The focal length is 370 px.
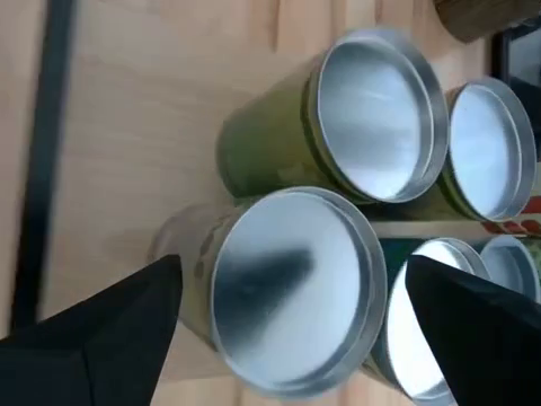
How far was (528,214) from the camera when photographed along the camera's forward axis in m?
0.29

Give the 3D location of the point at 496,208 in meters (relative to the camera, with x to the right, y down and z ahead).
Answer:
(0.104, 0.002, 0.169)

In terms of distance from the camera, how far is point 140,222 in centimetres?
18.9

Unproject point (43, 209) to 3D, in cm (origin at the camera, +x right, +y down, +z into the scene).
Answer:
(-10.3, 0.3, 16.3)

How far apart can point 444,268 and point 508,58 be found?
2.171ft

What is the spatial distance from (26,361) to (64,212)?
0.474 ft

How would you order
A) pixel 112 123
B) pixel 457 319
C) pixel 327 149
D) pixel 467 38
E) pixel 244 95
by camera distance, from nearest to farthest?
pixel 457 319 < pixel 327 149 < pixel 112 123 < pixel 244 95 < pixel 467 38

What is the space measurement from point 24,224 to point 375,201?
15.2 centimetres

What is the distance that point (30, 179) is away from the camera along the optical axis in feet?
0.53

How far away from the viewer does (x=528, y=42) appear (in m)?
2.20

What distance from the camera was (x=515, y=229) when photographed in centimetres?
30.4

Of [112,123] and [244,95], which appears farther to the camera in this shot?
[244,95]

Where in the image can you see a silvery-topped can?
[291, 294]

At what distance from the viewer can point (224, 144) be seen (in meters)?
0.20

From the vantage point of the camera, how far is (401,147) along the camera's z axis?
0.477ft

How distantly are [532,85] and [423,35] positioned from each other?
2.21m

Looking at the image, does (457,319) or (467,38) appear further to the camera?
(467,38)

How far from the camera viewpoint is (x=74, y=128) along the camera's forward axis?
6.95 inches
